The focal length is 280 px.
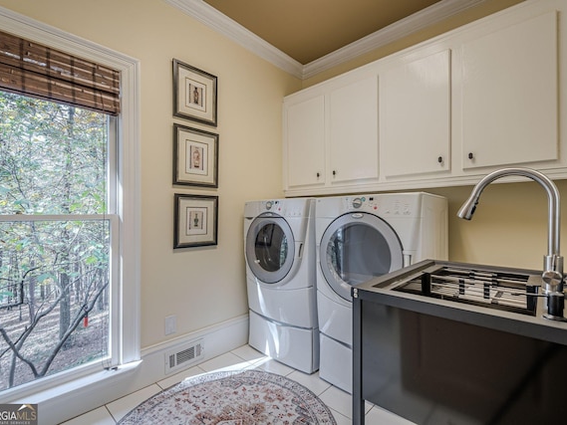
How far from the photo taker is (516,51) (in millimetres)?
1465

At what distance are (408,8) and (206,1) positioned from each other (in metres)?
1.47

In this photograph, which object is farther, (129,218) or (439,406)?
(129,218)

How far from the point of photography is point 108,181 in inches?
69.3

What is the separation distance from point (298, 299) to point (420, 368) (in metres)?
1.31

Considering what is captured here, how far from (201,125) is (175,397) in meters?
1.82

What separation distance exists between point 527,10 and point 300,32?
1528 mm

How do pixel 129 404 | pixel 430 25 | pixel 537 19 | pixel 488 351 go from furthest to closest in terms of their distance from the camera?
pixel 430 25 > pixel 129 404 > pixel 537 19 > pixel 488 351

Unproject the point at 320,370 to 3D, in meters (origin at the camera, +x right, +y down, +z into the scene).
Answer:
(0.25, 1.08, 1.90)

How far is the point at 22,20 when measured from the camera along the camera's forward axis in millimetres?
1421

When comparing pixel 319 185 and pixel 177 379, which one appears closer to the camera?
pixel 177 379

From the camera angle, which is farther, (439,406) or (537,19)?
(537,19)

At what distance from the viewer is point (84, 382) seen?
1613mm

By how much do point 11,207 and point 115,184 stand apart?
0.48 meters

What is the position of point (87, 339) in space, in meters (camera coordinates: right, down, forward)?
(-1.17, 0.76, 1.71)

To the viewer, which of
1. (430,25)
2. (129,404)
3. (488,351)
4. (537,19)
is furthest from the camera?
(430,25)

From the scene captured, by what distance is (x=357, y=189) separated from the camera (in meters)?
2.17

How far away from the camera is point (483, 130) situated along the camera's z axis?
1.58 m

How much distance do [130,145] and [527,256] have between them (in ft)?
8.33

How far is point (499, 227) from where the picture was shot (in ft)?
5.80

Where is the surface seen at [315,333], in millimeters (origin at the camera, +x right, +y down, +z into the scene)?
(229, 864, 1987)

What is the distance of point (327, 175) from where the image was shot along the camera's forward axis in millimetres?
2342

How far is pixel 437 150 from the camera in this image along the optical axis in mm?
1748
